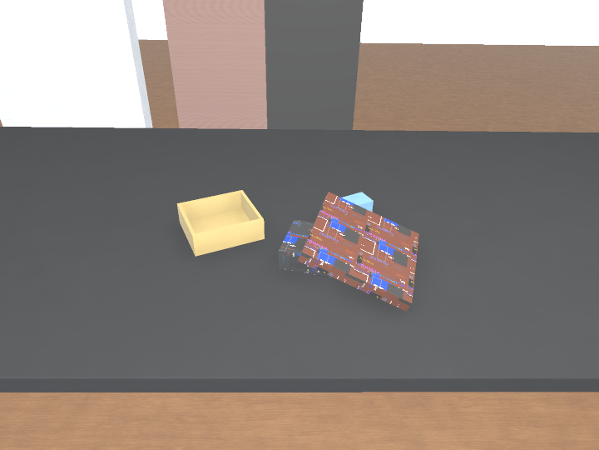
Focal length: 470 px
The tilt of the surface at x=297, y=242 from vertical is 90 deg.
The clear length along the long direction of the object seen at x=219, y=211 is 11.0 centimetres.
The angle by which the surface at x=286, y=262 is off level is 90 deg.
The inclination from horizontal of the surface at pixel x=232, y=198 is 89 deg.
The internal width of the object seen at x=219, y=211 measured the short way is 9.7 centimetres.
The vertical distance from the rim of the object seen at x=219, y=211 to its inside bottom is 3.5 centimetres.
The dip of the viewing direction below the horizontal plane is 34 deg.
